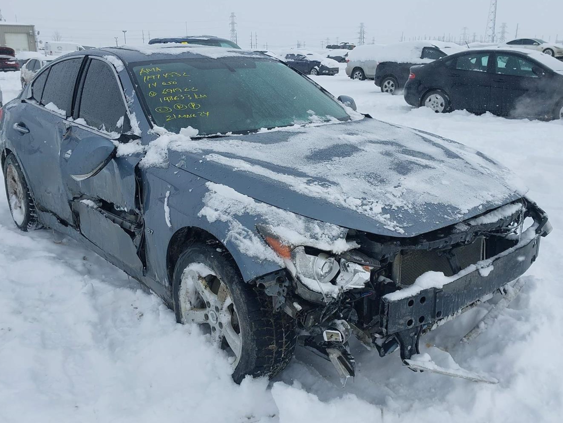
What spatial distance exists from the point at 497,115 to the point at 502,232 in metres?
7.83

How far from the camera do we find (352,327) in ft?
7.97

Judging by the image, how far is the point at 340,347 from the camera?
95.7 inches

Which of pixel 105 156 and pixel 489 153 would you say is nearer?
pixel 105 156

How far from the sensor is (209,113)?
3334 millimetres

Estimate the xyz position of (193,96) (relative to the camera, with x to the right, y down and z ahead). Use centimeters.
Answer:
(-57, -74, 338)

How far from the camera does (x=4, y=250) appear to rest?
430 centimetres

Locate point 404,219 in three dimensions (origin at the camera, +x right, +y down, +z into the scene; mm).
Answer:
(552, 37, 2356)

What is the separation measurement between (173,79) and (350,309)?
6.47ft

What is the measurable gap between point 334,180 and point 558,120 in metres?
8.19

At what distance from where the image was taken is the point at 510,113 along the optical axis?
9731mm

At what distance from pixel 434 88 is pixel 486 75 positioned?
103cm

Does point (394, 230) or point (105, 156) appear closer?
point (394, 230)

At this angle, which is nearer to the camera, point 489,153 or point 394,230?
point 394,230

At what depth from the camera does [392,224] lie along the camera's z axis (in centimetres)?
231

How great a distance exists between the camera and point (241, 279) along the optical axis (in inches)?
97.1

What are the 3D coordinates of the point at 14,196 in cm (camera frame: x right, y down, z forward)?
(-251, -14, 498)

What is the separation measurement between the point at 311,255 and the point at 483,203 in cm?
101

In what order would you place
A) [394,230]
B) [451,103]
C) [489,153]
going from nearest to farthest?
[394,230]
[489,153]
[451,103]

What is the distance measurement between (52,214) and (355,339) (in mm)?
2681

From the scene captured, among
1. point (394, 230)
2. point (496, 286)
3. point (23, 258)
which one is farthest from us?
point (23, 258)

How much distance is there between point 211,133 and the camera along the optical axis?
319 cm

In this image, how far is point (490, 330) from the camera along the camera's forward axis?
3029 millimetres
